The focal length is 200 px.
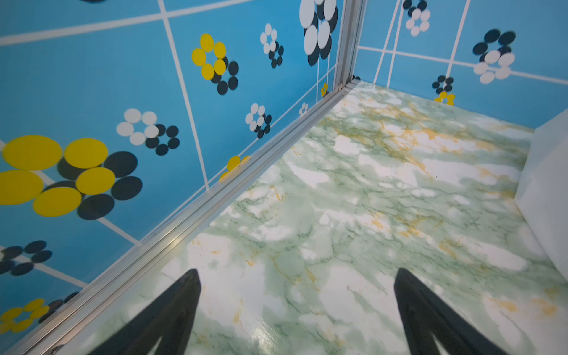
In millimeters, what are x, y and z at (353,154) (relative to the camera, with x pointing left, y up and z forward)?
(-88, 15, 309)

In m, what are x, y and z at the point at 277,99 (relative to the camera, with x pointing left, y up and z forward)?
(0.035, 0.115, 0.373)

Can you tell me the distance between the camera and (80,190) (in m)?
0.19

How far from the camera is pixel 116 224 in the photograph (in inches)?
8.87

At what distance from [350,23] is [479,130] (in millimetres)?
328

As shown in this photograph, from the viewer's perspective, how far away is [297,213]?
239 millimetres

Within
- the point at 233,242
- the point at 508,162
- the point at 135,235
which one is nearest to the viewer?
the point at 233,242

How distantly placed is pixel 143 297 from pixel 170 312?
15.9 cm

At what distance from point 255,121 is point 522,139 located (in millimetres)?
452

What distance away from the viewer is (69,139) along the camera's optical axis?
0.17 metres

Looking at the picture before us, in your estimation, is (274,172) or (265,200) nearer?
(265,200)

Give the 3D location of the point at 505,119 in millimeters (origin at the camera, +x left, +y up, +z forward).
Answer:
(-420, 84, 398)

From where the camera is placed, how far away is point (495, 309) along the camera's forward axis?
174 millimetres

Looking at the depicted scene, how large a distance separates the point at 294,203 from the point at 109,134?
20.0 cm

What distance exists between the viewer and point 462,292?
182 mm

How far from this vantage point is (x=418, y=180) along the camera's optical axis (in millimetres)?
273

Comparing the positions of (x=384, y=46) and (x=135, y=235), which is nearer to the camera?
(x=135, y=235)

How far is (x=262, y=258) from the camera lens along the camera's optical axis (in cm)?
20.4

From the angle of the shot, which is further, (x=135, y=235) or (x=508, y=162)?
(x=508, y=162)

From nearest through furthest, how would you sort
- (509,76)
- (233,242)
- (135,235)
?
(233,242) → (135,235) → (509,76)

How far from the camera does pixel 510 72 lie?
36.0 centimetres

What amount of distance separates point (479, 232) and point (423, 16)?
1.267 ft

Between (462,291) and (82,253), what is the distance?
0.38m
